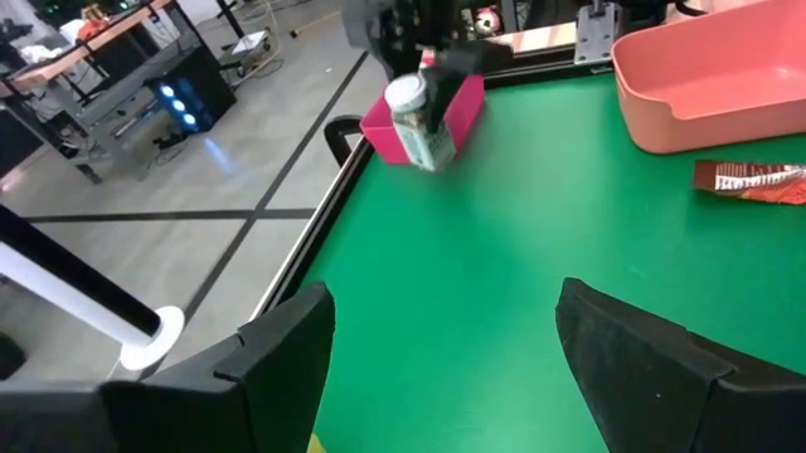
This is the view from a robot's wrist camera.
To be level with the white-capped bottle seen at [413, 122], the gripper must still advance 337 mm.
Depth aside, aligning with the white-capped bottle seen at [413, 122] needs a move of 4 mm to the left and 16 mm up.
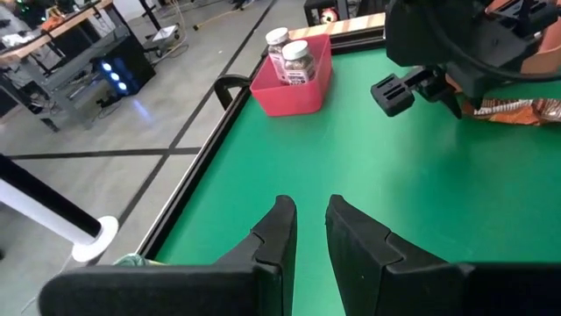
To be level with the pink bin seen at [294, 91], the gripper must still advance 414 mm.
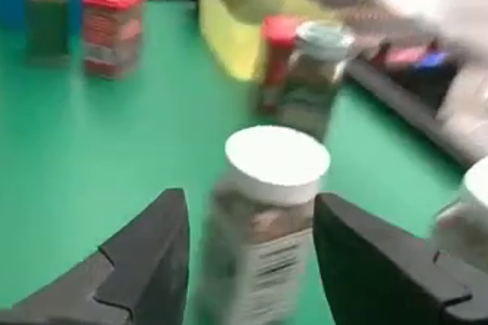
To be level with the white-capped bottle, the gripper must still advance 86 mm.
